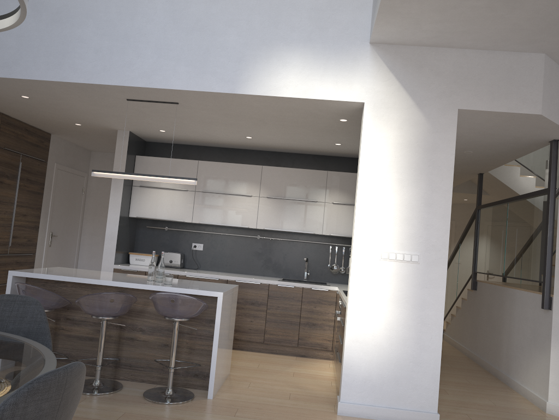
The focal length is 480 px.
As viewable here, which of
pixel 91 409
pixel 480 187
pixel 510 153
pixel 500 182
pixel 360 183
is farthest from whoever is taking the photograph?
pixel 500 182

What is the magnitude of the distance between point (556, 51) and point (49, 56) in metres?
4.21

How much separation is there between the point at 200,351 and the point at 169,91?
224 cm

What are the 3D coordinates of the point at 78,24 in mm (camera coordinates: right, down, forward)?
(-1749, -1606, 4208)

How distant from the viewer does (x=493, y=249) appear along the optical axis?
5920 mm

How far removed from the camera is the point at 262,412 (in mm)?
3690

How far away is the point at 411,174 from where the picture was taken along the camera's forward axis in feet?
12.8

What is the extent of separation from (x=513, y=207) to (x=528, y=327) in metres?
1.33

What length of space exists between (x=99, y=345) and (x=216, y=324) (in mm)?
960

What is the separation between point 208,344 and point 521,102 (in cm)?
324

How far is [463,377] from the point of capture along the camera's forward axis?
17.7 ft

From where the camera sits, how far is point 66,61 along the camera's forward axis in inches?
165

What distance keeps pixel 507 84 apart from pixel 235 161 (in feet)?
11.6

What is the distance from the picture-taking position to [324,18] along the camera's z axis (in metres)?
4.05

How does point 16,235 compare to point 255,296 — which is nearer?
point 255,296

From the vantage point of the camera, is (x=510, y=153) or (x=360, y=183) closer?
(x=360, y=183)

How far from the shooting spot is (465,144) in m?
5.08

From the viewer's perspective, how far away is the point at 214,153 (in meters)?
6.49

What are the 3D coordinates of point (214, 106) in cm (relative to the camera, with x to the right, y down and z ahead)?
(-61, -96, 451)

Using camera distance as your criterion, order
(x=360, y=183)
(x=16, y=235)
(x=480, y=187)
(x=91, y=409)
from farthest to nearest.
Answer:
(x=480, y=187) → (x=16, y=235) → (x=360, y=183) → (x=91, y=409)

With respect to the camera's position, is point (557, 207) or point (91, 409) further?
point (557, 207)

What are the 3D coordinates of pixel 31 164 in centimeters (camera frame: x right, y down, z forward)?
(-322, -59, 628)

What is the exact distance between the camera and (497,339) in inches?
222
